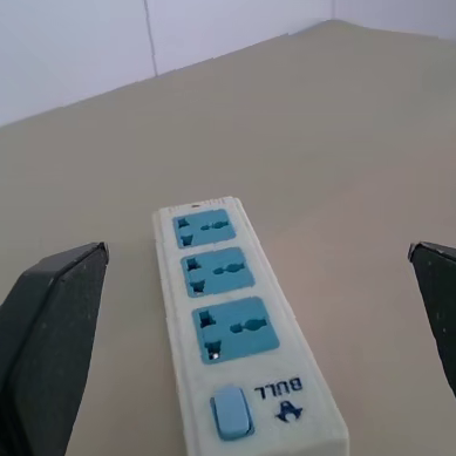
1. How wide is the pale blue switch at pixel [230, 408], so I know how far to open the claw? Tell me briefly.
Around 1.2 cm across.
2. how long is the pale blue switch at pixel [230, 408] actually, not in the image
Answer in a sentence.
I'd say 2.0 cm.
